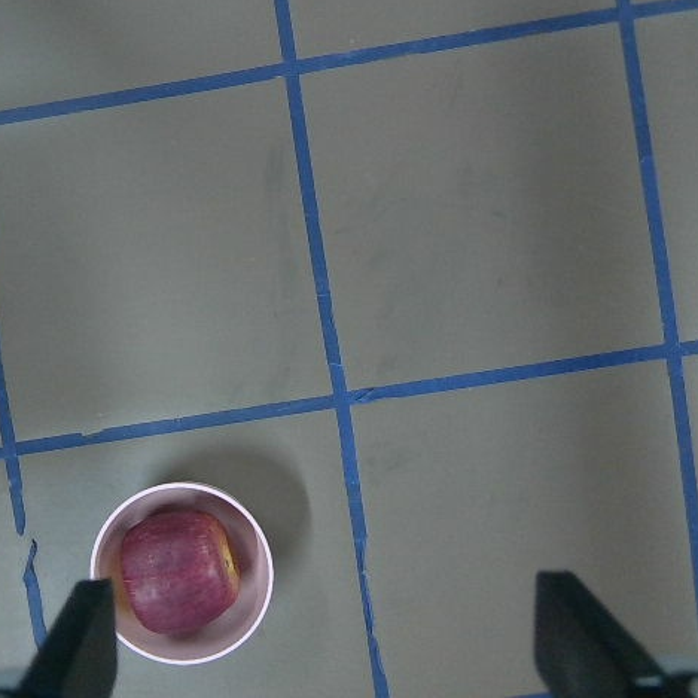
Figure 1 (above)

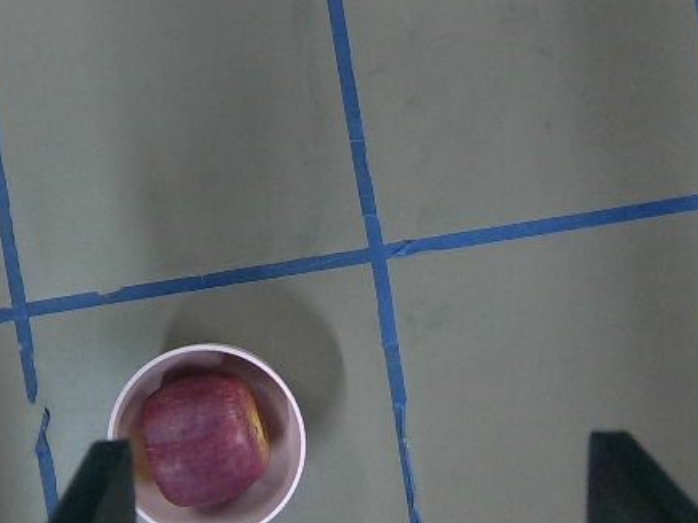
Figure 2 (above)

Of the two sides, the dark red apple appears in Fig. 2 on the left.
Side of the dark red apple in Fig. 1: left.
